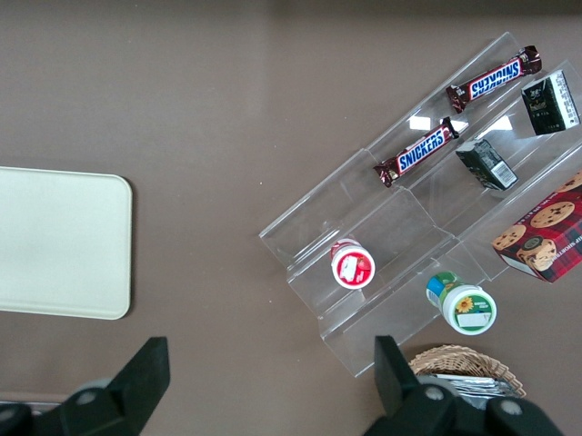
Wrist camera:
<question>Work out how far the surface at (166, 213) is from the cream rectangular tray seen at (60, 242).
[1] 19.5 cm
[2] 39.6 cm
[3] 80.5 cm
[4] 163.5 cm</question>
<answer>[1] 19.5 cm</answer>
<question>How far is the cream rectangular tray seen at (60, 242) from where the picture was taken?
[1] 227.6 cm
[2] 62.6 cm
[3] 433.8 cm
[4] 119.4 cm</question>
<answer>[2] 62.6 cm</answer>
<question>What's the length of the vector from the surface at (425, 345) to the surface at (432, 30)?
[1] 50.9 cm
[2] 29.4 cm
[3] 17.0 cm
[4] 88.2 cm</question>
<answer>[1] 50.9 cm</answer>
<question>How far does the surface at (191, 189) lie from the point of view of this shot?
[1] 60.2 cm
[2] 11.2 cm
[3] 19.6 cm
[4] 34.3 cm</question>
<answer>[1] 60.2 cm</answer>
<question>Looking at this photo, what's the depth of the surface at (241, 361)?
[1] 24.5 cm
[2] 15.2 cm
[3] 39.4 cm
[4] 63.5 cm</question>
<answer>[4] 63.5 cm</answer>
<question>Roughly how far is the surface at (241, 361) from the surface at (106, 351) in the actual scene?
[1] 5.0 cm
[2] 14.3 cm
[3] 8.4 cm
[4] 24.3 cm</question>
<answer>[4] 24.3 cm</answer>
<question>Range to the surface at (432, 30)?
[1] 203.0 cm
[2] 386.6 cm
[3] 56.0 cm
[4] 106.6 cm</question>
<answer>[3] 56.0 cm</answer>
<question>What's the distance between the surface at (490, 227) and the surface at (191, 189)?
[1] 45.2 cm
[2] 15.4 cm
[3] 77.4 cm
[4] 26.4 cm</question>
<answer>[1] 45.2 cm</answer>
